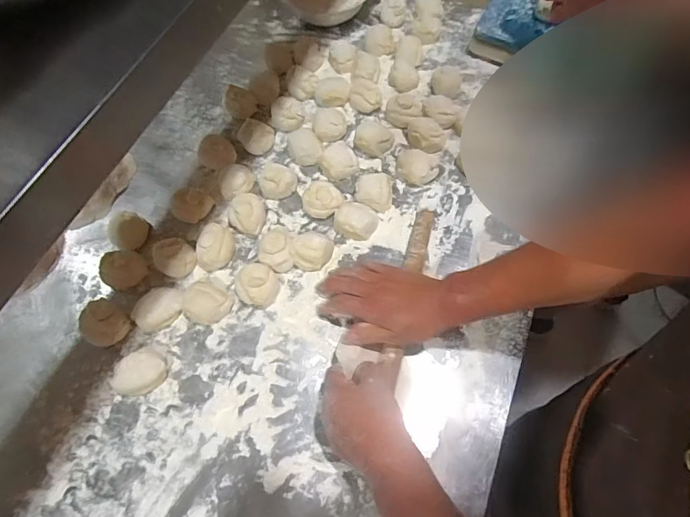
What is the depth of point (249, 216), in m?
0.535
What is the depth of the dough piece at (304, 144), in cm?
60.5
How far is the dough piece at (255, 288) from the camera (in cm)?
51.2
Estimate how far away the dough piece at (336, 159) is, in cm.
59.1
